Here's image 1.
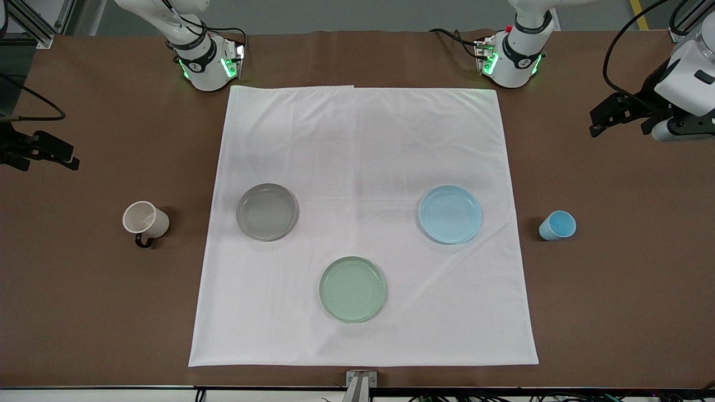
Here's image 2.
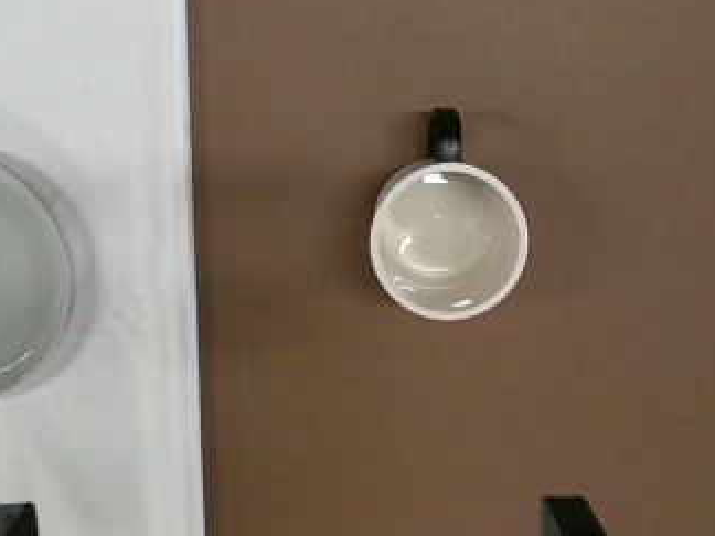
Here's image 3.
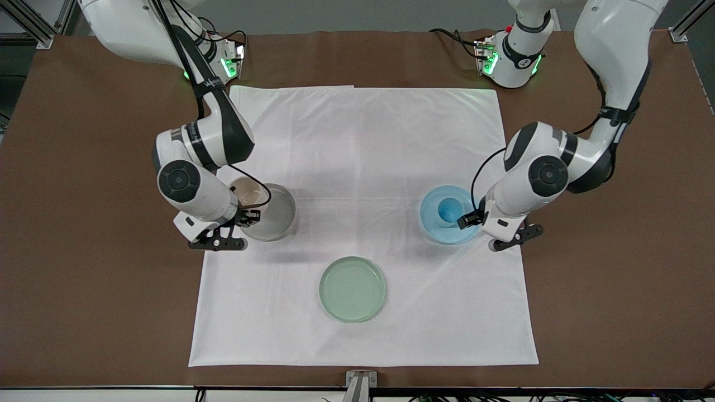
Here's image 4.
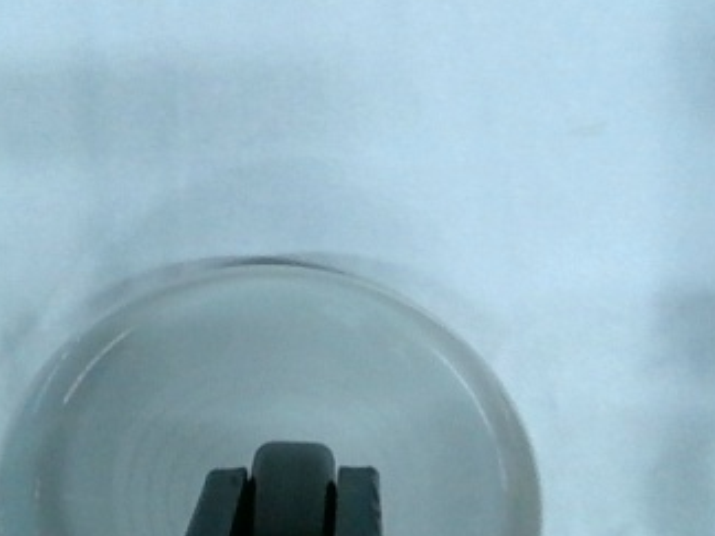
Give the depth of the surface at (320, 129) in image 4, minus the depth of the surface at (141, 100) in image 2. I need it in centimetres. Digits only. -31.0
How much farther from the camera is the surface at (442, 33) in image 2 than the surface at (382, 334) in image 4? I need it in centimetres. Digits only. 28.6
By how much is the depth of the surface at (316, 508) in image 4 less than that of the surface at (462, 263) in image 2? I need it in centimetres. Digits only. 44.2
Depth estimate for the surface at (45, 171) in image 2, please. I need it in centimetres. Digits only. 58.8
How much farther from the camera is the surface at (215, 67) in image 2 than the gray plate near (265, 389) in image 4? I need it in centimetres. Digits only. 28.8
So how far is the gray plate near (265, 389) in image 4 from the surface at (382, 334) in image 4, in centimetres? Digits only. 4.3
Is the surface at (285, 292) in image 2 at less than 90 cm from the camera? yep
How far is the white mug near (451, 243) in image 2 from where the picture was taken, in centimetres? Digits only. 58.9
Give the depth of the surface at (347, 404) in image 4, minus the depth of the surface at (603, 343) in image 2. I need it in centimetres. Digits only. -32.5
